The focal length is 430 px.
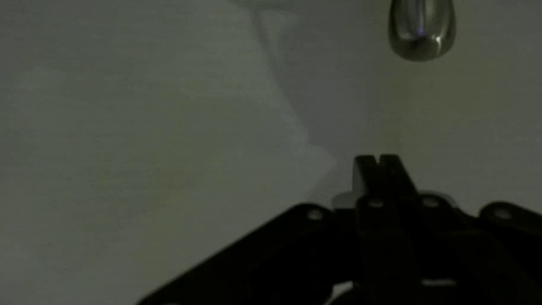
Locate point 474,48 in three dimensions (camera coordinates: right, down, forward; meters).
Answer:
(0.144, -0.074, 0.297)

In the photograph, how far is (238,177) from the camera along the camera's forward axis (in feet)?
1.087

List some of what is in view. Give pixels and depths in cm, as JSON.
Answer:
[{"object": "grey wall", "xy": [156, 107], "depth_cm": 33.7}]

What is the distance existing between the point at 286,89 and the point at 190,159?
3.58 inches

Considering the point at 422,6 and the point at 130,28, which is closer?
the point at 422,6

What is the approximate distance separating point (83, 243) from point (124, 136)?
9.2 centimetres

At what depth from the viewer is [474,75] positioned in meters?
0.297

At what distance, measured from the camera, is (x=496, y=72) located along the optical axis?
11.60 inches

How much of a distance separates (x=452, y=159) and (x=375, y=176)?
0.178 meters

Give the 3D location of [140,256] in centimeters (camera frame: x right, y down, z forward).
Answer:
(-10.2, 8.1, 35.1)

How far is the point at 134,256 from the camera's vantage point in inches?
13.85

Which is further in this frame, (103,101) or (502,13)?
(103,101)

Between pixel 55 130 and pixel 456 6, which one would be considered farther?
pixel 55 130

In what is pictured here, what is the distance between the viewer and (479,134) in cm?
29.7

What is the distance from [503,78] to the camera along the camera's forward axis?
294mm

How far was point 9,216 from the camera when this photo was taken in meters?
0.360

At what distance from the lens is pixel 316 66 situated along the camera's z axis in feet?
1.036

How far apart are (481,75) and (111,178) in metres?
0.285
